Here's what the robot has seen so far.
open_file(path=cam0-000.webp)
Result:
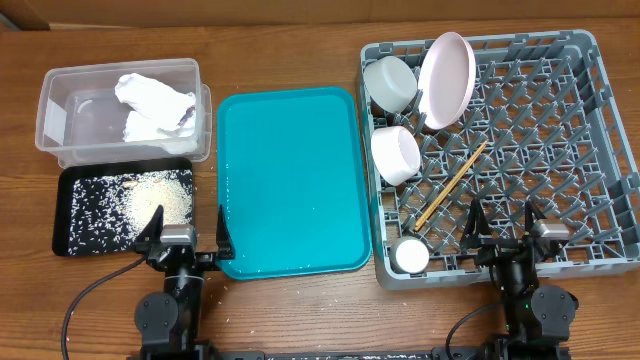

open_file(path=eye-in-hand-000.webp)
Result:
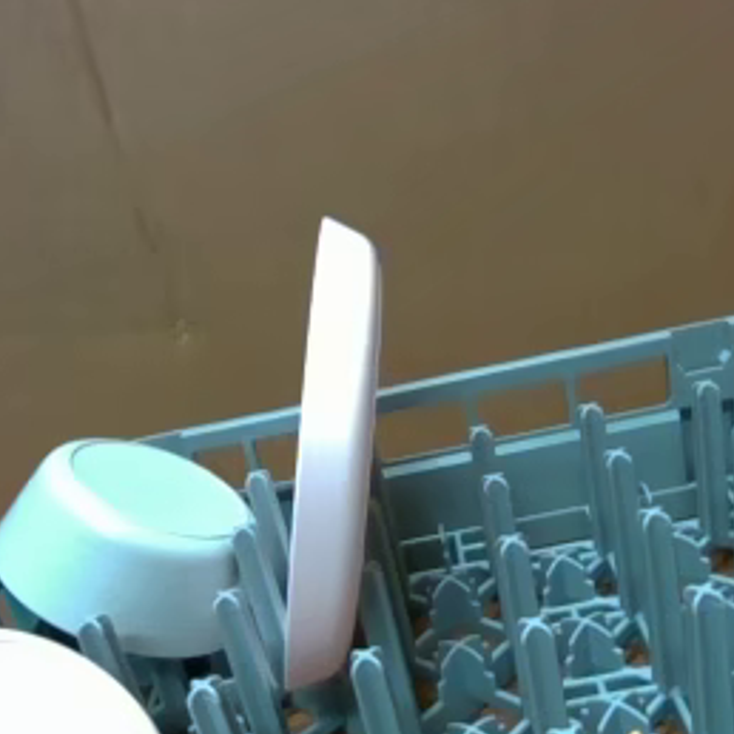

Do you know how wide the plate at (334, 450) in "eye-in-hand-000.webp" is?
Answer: 2.4 centimetres, roughly.
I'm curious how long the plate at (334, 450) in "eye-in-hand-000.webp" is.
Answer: It's 15.9 centimetres long.
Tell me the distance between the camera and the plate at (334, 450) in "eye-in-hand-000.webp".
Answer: The depth is 29.2 centimetres.
